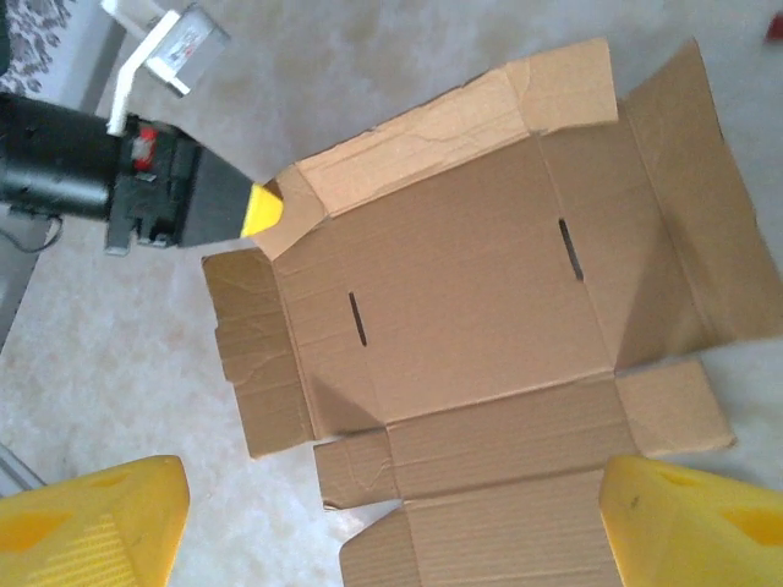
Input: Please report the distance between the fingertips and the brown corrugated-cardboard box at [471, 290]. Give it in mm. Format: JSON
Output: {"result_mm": 233}
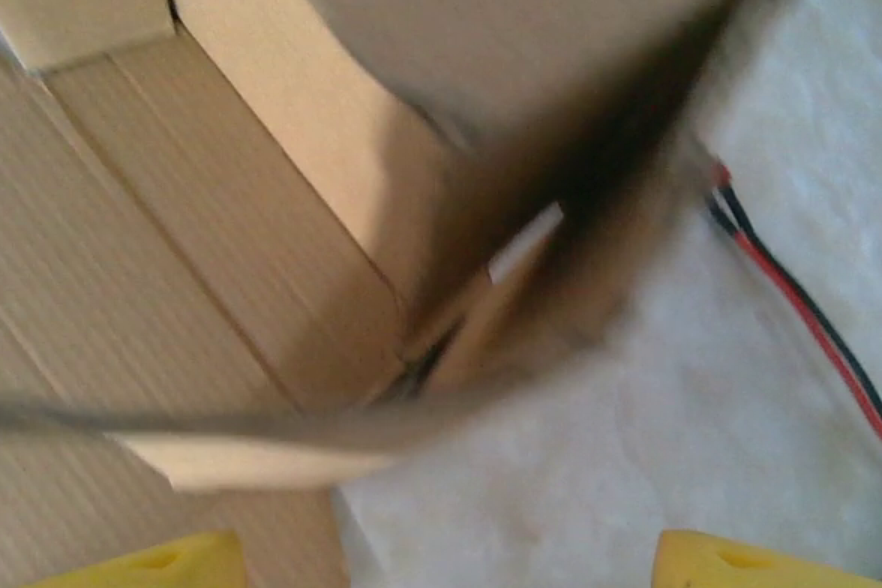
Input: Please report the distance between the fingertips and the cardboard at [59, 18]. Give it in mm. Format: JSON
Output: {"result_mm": 204}
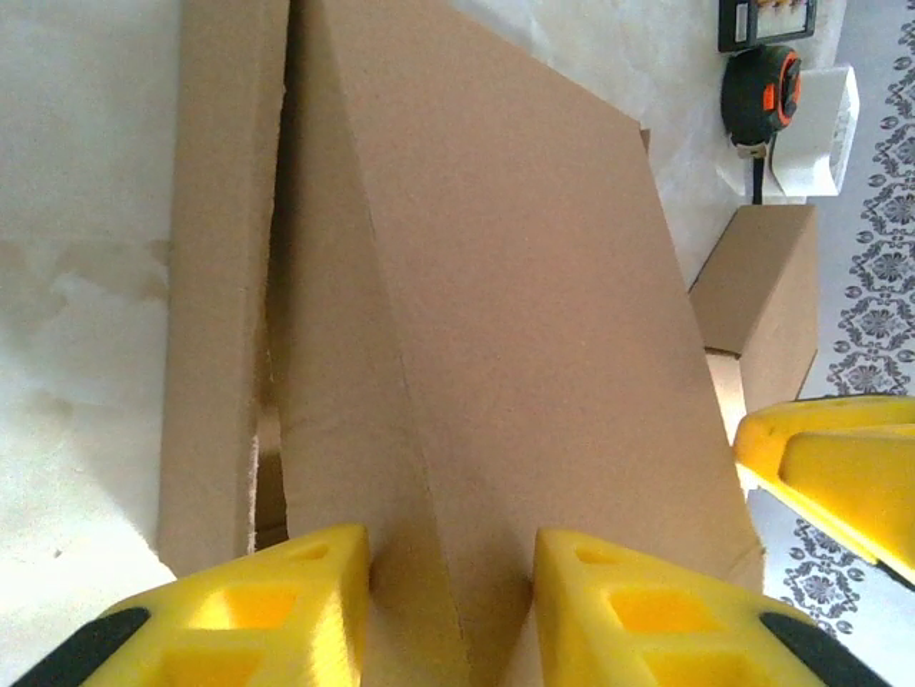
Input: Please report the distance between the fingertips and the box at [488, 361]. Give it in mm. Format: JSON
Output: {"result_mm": 35}
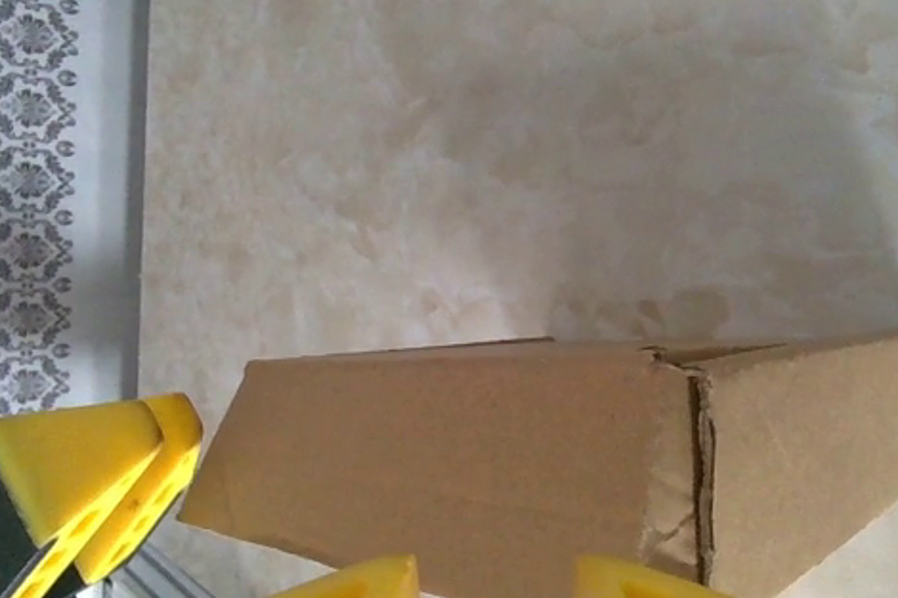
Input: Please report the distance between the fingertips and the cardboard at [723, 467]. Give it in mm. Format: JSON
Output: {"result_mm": 60}
